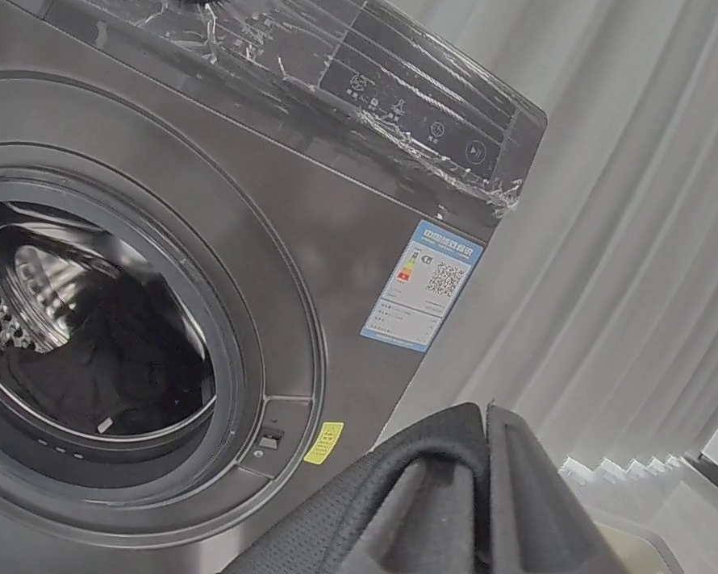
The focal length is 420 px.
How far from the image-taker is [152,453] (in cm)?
44.4

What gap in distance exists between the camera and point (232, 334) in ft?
1.126

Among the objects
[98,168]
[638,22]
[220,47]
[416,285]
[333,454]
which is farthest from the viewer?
[638,22]

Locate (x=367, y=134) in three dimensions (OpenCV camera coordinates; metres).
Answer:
(0.003, -0.104, 0.279)

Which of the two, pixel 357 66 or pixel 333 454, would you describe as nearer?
pixel 357 66

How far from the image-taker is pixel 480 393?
1.053 meters

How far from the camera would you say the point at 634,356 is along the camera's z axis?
115.2cm

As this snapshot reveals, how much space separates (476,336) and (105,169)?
850 mm

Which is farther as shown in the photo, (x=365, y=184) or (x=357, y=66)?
(x=365, y=184)

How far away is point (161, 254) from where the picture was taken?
30.3 centimetres

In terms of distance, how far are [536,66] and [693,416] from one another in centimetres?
179.6

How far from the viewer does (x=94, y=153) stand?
27.0 centimetres

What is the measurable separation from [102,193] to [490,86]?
0.298m

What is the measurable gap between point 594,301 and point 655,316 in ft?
0.999

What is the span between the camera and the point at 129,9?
219mm

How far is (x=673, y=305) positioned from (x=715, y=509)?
3.833ft

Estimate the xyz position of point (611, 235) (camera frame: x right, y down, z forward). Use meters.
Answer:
(0.618, -0.109, 0.908)

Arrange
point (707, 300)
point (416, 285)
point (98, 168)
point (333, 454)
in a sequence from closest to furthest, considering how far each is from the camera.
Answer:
1. point (98, 168)
2. point (416, 285)
3. point (333, 454)
4. point (707, 300)

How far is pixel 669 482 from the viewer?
5.043 ft

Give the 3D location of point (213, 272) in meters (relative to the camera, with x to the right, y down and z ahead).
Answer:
(-0.110, -0.008, 0.323)

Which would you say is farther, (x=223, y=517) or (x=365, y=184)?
(x=223, y=517)

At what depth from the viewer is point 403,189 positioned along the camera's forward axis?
306 mm

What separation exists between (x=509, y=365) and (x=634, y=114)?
2.309 ft
